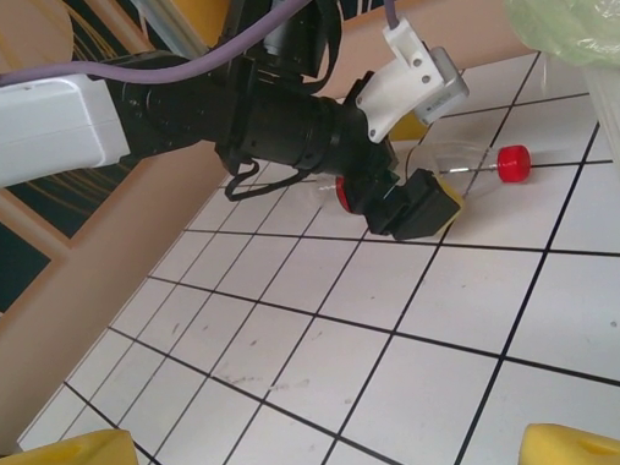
Say someone nudges the thin plastic liner near (x=583, y=18) straight toward the middle of the picture. Would it slide left or right?
=> left
Would turning the camera right reduce the error in centring the red cap near (x=514, y=159)?
=> yes
